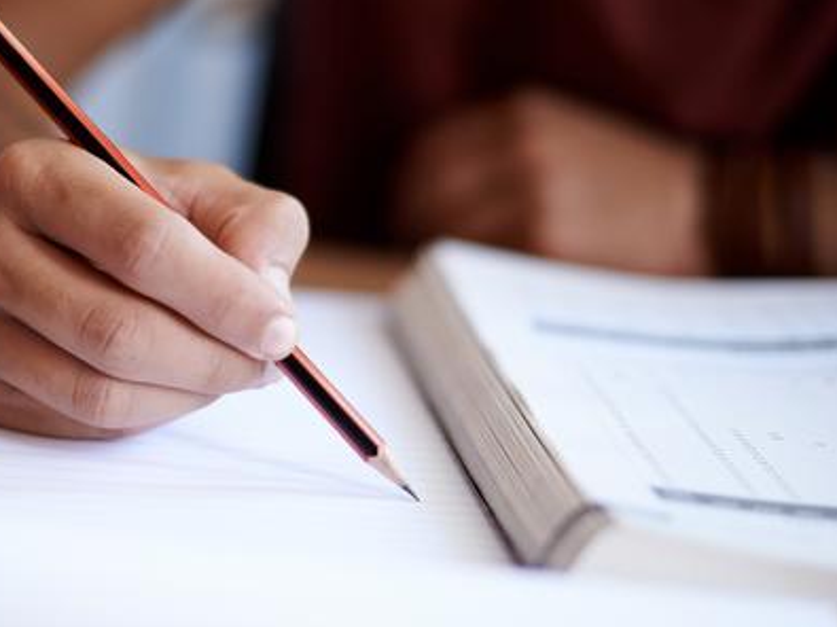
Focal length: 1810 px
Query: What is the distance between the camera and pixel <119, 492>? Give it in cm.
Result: About 46.2cm.
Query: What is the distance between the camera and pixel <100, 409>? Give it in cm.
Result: About 47.3cm.
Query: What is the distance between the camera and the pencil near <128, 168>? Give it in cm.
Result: About 48.7cm.
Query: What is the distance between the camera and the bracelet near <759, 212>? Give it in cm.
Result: About 68.9cm.
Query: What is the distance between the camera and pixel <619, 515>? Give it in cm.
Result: About 42.8cm.
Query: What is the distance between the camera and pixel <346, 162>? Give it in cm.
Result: About 88.2cm.
